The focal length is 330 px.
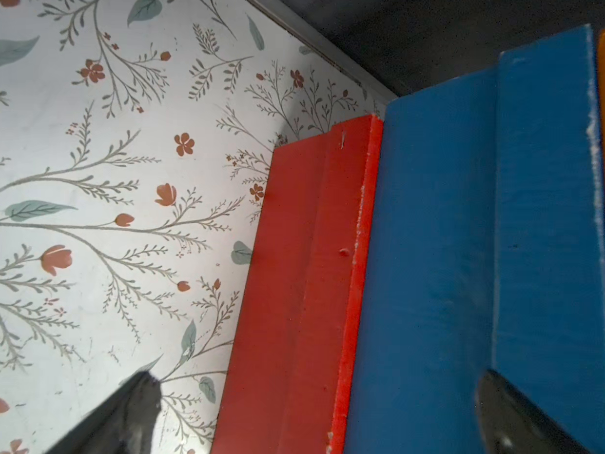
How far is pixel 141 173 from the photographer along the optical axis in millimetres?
233

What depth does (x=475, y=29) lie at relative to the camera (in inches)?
14.10

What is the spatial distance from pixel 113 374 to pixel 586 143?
0.286 metres

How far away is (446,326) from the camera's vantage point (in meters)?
0.162

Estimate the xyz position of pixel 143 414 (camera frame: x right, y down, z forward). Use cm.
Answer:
(-4.3, 4.7, 9.4)

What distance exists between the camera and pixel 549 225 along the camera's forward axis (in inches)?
5.41

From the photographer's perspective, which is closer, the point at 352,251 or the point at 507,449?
the point at 507,449

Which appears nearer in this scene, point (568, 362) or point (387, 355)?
point (568, 362)

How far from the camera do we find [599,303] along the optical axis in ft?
0.398

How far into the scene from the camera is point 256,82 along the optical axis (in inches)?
11.83

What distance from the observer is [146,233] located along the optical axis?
0.774ft

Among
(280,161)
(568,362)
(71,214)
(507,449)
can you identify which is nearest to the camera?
(507,449)

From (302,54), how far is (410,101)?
17.3 cm

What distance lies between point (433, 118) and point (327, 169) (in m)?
0.082

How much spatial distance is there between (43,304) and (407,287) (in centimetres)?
20.9

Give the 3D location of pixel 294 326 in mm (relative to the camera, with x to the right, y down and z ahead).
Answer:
(-5, 64, 232)

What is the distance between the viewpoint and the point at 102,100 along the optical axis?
0.216 m

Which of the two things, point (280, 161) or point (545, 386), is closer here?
point (545, 386)

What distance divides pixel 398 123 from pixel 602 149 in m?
0.111

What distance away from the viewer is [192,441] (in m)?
0.259

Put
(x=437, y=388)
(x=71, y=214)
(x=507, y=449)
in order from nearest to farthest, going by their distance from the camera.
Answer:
1. (x=507, y=449)
2. (x=437, y=388)
3. (x=71, y=214)

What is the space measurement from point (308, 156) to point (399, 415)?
180mm

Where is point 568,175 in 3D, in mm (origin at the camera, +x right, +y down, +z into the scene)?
(115, -21, 136)
